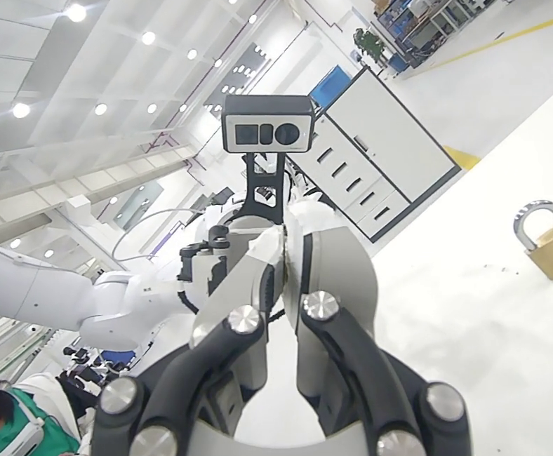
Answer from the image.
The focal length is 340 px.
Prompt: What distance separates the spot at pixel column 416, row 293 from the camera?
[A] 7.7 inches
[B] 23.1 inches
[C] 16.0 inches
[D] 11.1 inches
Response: [C]

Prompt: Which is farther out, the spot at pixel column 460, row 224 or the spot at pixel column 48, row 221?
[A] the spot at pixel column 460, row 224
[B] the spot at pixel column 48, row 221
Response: [B]

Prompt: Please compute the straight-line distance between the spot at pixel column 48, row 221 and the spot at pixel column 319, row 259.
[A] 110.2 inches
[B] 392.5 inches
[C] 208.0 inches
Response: [C]

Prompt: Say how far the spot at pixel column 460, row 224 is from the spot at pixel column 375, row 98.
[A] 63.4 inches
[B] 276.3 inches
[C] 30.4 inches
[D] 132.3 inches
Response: [A]

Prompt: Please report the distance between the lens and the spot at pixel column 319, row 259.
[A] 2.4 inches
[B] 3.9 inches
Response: [B]

